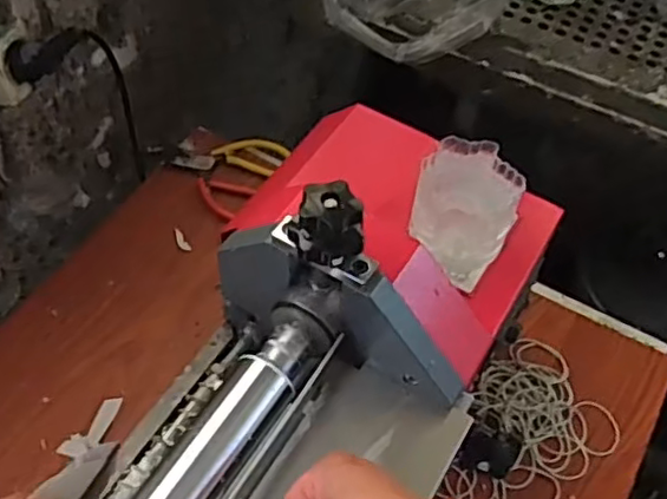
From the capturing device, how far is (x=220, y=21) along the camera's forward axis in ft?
3.68

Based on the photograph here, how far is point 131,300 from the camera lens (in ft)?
2.52

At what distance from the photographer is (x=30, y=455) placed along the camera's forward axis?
65.8cm

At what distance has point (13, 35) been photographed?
664 mm

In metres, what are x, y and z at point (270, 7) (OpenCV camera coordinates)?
(-0.099, -0.380, 1.212)

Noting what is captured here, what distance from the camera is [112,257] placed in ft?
2.63

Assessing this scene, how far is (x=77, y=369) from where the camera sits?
2.342 feet

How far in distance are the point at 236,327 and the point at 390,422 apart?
0.488 feet

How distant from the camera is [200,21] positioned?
3.537 ft

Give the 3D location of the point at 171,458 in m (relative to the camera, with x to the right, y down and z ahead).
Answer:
(-0.099, 0.129, 0.446)

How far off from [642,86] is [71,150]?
68.0 centimetres

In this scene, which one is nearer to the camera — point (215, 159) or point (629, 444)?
point (629, 444)

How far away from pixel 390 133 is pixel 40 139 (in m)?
0.43

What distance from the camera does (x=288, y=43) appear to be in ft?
4.53

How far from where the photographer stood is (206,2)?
106.4cm

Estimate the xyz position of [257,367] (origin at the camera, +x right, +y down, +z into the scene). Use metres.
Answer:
(-0.049, 0.077, 0.474)

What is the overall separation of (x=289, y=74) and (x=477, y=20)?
2.062 feet

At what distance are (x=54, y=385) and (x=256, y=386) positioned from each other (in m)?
0.32

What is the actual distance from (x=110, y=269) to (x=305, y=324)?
1.209 feet
